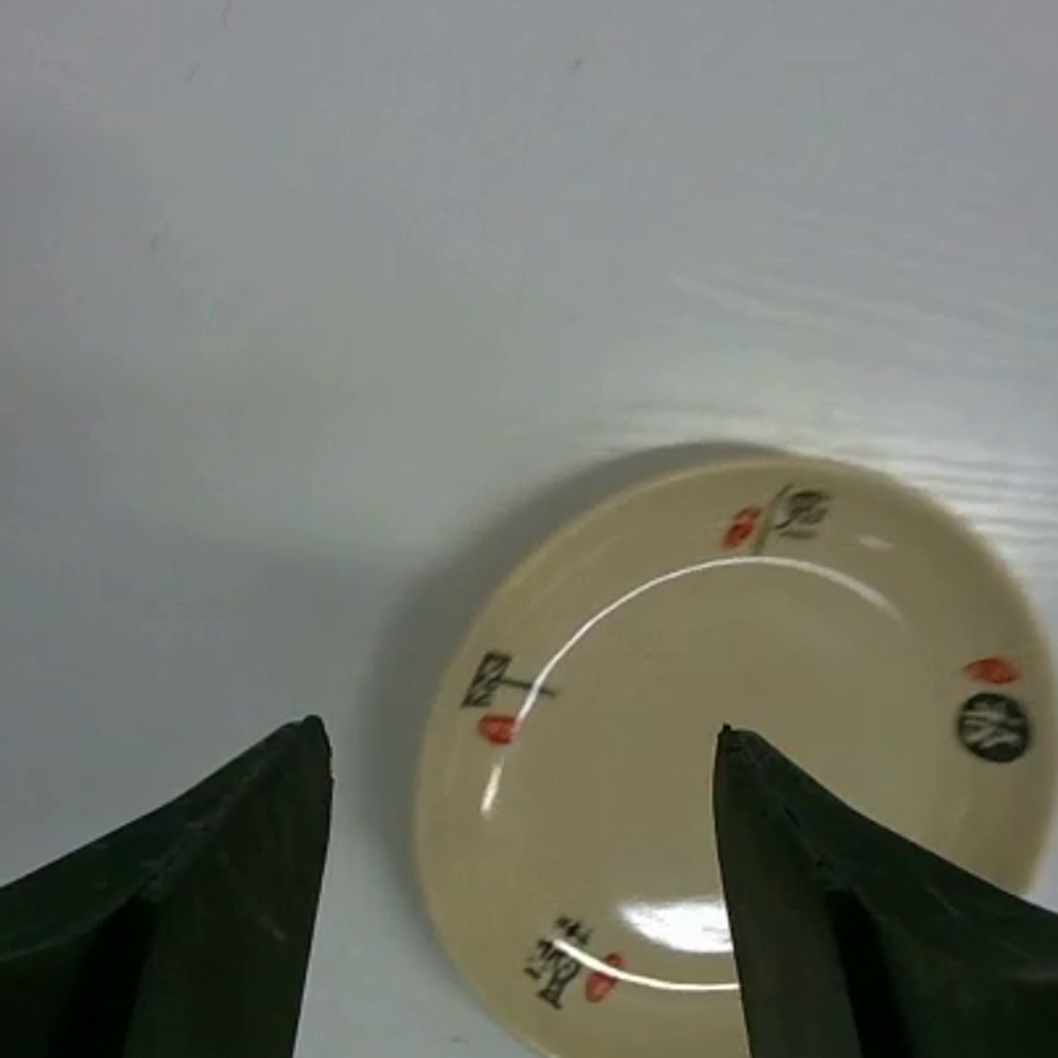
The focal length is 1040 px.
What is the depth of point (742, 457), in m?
0.228
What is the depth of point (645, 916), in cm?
24.7
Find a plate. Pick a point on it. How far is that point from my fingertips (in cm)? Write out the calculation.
Where the fingertips would meet: at (527, 750), depth ≈ 14.9 cm
Plate: at (795, 600), depth ≈ 23.7 cm
Ahead = object depth - fingertip depth = 23.7 - 14.9 = 8.8 cm
Right of the fingertips ≈ 5.7 cm
Down from the fingertips ≈ -2.3 cm
Straight-line distance = √(ahead² + right² + down²) = √(8.8² + 5.7² + (-2.3)²) = 10.7 cm
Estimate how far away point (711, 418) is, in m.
0.226
